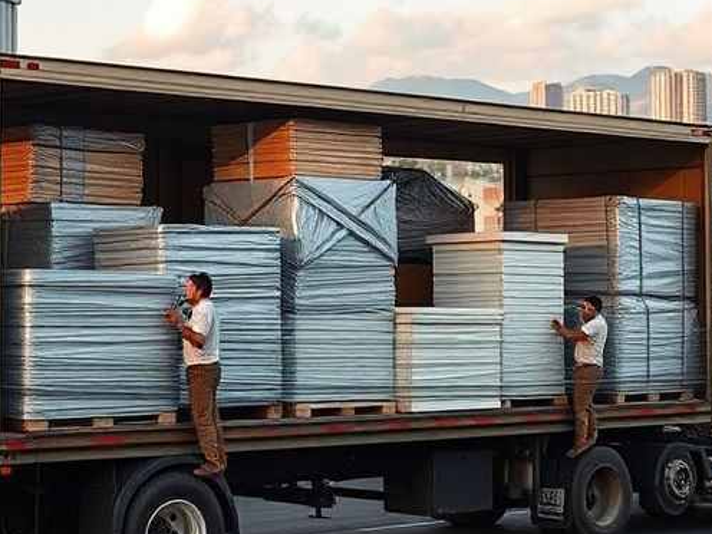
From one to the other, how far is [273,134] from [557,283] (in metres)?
3.12

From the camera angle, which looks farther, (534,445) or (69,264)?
(534,445)

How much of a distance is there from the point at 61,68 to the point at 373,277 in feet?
10.5

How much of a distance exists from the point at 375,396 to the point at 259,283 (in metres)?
1.42

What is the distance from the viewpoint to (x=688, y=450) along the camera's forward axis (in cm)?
1699

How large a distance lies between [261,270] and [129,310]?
1.20 meters

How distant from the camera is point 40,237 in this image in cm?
1280

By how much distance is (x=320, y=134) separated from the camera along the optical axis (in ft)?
45.3

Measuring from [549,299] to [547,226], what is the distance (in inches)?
68.1

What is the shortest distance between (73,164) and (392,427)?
3064mm

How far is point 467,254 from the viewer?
50.0 feet

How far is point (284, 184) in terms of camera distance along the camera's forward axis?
44.6ft

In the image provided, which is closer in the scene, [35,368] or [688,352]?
[35,368]

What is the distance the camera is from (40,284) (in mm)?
11799

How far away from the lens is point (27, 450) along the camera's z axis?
11583 mm

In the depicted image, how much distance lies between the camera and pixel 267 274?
13.2 meters

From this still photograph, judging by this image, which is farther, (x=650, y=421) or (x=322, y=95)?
(x=650, y=421)

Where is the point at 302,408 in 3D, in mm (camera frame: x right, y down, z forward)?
(-384, 1009, 13342)

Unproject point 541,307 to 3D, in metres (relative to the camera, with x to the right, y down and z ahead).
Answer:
(1.53, 0.34, 15.38)

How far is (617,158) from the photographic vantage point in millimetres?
17790

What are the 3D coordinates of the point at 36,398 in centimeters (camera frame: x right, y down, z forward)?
(-201, 83, 1173)

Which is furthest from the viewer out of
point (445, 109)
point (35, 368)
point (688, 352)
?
point (688, 352)

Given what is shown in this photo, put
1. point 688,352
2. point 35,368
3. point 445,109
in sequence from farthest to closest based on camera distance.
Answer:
1. point 688,352
2. point 445,109
3. point 35,368
